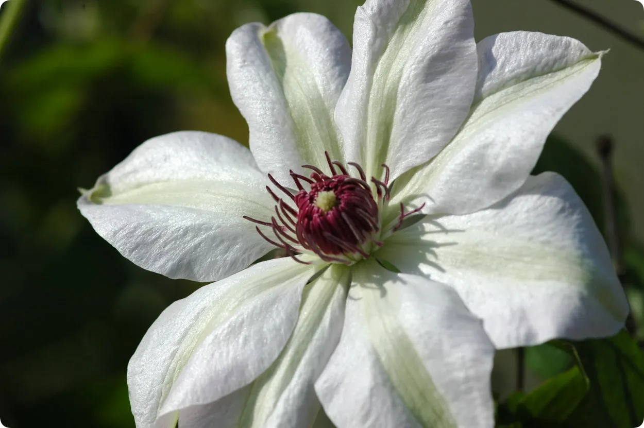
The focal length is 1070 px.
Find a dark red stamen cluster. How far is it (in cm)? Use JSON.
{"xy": [327, 218], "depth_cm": 27.9}
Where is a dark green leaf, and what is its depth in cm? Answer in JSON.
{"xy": [554, 399], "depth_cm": 28.2}
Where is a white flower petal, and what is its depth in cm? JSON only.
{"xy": [521, 265], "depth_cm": 24.7}
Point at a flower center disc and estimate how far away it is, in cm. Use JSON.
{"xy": [336, 215], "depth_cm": 27.8}
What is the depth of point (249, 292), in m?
0.28
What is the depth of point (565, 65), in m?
0.26
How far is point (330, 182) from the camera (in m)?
0.28
